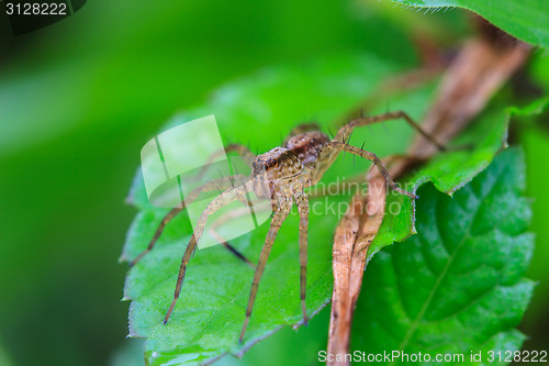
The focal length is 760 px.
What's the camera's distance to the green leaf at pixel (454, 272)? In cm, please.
8.4
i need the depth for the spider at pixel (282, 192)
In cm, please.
9.3
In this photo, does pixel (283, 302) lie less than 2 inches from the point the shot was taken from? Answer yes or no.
No
